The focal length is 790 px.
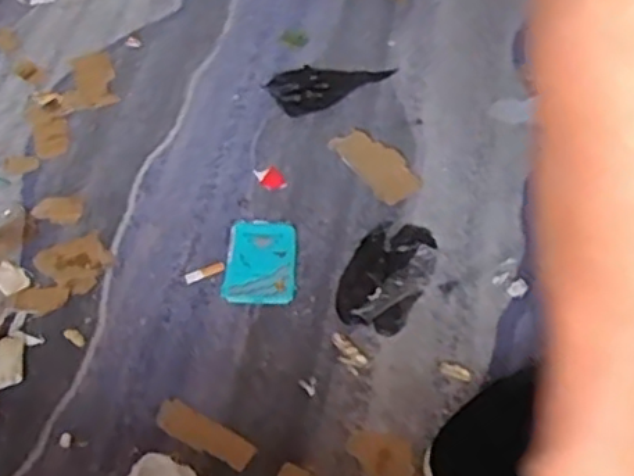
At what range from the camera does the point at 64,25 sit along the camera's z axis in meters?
1.071

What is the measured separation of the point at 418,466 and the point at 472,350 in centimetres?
13.8

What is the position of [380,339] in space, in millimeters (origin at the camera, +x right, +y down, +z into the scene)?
(64, 103, 809)

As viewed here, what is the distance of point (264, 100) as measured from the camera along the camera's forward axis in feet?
3.312

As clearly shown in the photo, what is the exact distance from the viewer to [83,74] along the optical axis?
1021 millimetres

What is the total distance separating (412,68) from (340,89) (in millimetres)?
100

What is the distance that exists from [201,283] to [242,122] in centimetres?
24.5

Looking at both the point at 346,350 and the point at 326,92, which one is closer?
the point at 346,350

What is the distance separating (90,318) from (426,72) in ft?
1.736

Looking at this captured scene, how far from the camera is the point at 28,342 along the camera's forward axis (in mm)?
785

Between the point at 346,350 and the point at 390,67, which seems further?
the point at 390,67

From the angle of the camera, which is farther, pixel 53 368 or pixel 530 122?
pixel 530 122

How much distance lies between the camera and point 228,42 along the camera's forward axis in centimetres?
107.4

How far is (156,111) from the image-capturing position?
0.986 m

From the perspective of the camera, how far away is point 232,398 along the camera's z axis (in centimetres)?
77.3

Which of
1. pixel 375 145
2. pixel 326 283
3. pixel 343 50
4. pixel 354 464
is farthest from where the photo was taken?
pixel 343 50

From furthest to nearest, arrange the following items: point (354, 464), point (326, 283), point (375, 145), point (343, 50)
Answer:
point (343, 50), point (375, 145), point (326, 283), point (354, 464)

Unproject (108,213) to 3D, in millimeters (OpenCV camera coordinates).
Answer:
(-242, -29, 904)

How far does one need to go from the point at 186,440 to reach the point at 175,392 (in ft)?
0.174

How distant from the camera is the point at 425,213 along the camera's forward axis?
2.977 feet

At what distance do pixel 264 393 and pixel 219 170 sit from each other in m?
0.295

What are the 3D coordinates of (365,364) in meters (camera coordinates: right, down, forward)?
(0.048, 0.126, 0.793)

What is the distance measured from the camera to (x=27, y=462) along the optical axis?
28.17 inches
